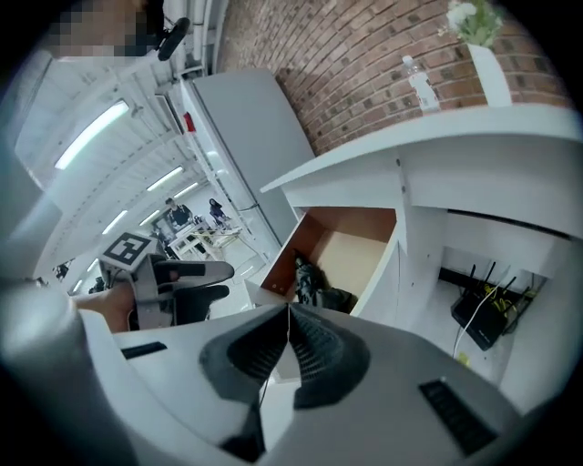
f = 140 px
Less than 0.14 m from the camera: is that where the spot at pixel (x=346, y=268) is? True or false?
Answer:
false
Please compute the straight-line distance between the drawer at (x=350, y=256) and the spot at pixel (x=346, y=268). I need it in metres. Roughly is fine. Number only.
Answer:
0.03
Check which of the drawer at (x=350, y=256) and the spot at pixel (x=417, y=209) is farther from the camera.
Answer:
drawer at (x=350, y=256)
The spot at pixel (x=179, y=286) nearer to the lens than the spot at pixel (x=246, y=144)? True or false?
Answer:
true
